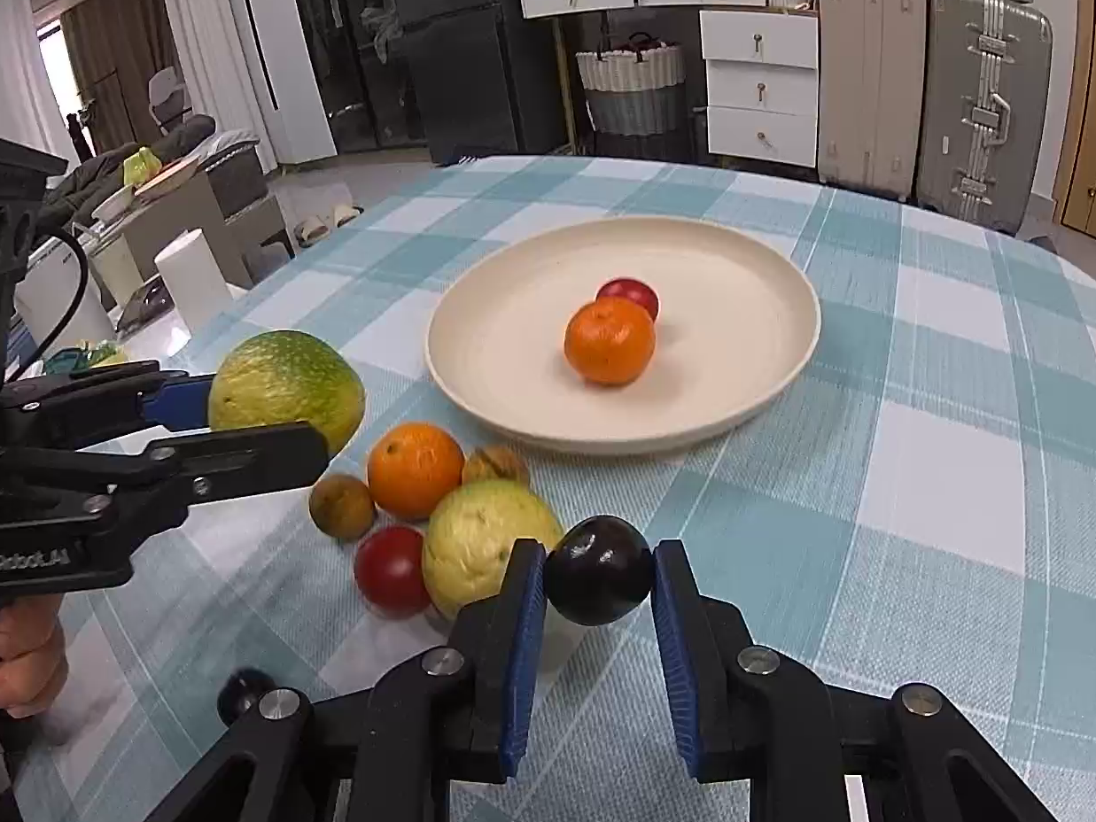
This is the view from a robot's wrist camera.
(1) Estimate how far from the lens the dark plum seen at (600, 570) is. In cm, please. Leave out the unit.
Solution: 11.7
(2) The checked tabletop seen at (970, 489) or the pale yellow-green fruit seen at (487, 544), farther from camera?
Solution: checked tabletop
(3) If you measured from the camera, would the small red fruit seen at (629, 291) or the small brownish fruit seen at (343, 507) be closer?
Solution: small brownish fruit
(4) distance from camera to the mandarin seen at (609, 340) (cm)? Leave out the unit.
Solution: 24.7
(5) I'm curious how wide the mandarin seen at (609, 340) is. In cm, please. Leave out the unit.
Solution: 4.3
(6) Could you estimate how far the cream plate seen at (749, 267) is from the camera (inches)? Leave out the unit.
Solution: 12.5
